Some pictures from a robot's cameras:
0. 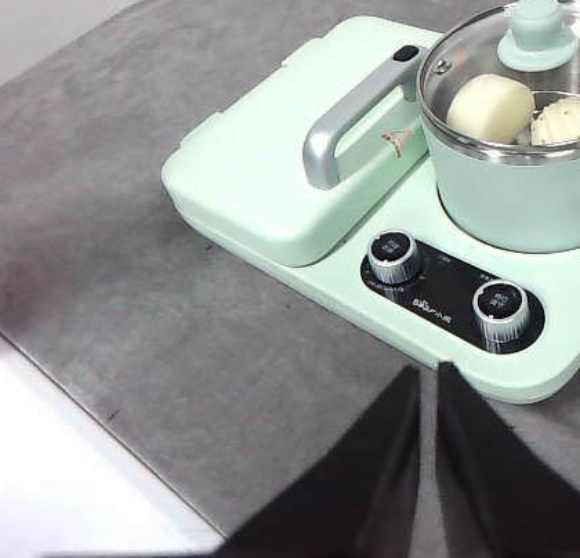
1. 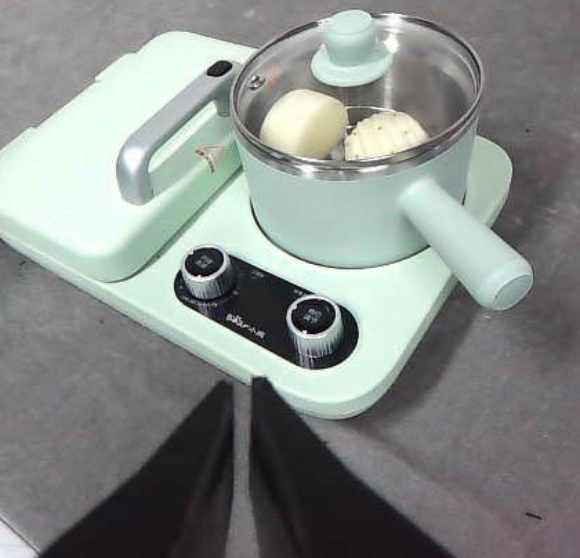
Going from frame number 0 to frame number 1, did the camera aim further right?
yes
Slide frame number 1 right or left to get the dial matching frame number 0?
right
